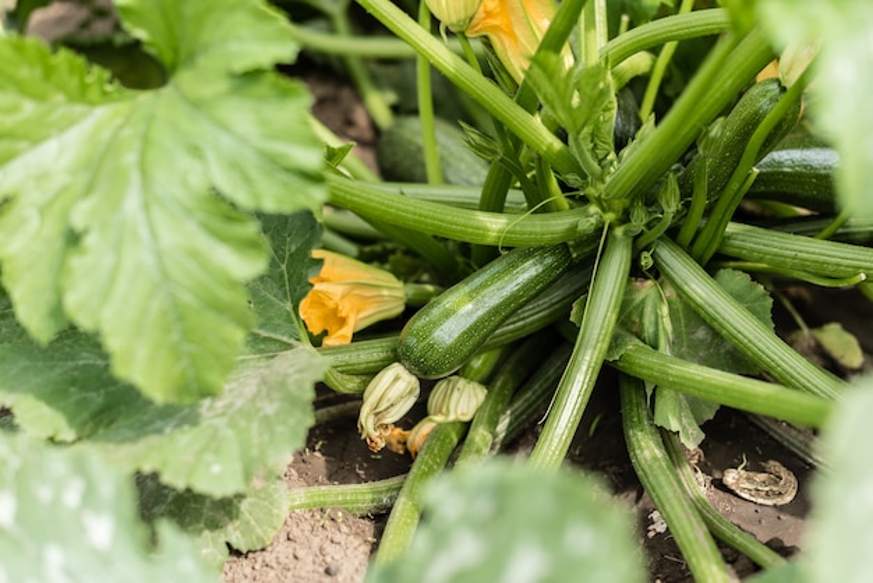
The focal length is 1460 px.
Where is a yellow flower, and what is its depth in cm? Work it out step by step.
Location: (349, 297)
Edges: (300, 310), (402, 285)
Span in the image = sqrt((402 - 300)^2 + (310 - 285)^2) = 105 px
True span ≈ 8.1 cm
Depth = focal length * true span / span in the image = 1460 * 8.1 / 105 = 112.6 cm
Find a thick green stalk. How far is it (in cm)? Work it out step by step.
Location: (463, 219)
Edges: (329, 200), (594, 239)
Span in the image = sqrt((594 - 329)^2 + (239 - 200)^2) = 268 px
True span ≈ 19.5 cm
Depth = focal length * true span / span in the image = 1460 * 19.5 / 268 = 106.2 cm
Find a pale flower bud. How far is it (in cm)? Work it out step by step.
Location: (386, 403)
Edges: (367, 444), (405, 368)
Span in the image = sqrt((405 - 367)^2 + (444 - 368)^2) = 85 px
True span ≈ 6.3 cm
Depth = focal length * true span / span in the image = 1460 * 6.3 / 85 = 108.2 cm
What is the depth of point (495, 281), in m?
1.101
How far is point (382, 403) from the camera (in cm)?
108.9
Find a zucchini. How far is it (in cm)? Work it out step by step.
Location: (476, 308)
Edges: (403, 364), (565, 246)
Span in the image = sqrt((565 - 403)^2 + (364 - 246)^2) = 200 px
True span ≈ 15.0 cm
Depth = focal length * true span / span in the image = 1460 * 15.0 / 200 = 109.5 cm
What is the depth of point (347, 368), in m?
1.101
